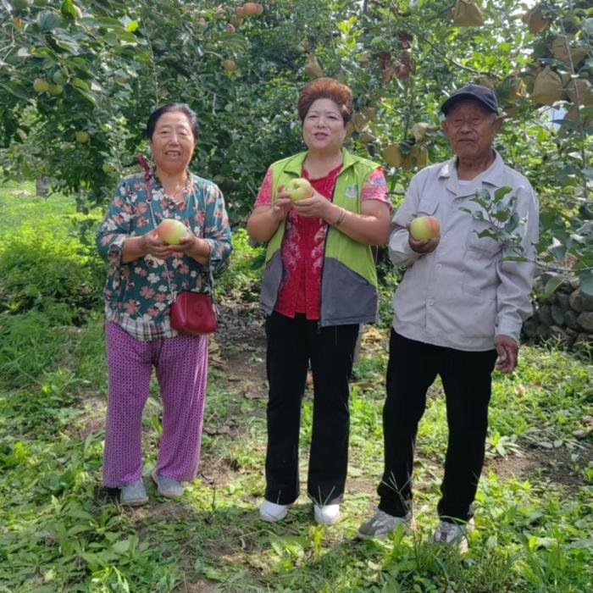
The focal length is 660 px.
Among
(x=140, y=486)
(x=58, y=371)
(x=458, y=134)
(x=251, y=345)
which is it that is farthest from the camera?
(x=251, y=345)

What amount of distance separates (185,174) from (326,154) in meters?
0.56

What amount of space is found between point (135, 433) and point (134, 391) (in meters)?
0.17

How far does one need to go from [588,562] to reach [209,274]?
5.45ft

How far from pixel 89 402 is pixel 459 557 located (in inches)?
87.8

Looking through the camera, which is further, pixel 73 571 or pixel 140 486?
pixel 140 486

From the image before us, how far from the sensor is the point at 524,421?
147 inches

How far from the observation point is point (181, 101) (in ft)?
14.6

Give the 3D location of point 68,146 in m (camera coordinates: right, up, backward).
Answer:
(-1.68, 1.10, -4.84)

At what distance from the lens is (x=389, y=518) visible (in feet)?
7.72

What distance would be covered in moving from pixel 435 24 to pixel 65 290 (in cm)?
342

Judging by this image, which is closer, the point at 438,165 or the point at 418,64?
the point at 438,165

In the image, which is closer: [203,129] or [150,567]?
[150,567]

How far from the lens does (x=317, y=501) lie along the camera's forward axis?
8.19ft

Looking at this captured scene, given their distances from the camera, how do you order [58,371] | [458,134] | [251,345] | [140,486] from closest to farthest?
[458,134] → [140,486] → [58,371] → [251,345]

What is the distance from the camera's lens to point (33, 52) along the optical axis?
89.8 inches

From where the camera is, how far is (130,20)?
10.9 ft

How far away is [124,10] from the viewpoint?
3209 millimetres

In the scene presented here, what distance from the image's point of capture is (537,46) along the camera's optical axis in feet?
8.51

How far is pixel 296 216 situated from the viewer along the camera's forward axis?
230 cm

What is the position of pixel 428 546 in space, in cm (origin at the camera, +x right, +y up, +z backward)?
(44, -83, -218)

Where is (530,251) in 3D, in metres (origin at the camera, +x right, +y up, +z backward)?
(0.72, 0.14, -2.02)

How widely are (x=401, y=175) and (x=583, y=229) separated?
2.45 m
